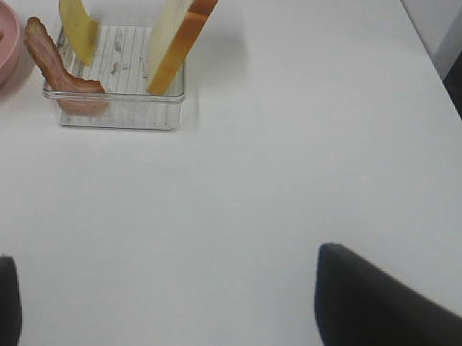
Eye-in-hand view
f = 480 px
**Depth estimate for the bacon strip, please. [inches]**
17.2 inches

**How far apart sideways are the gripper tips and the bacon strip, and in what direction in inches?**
4.0 inches left

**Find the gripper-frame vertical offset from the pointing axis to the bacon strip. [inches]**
0.5 inches up

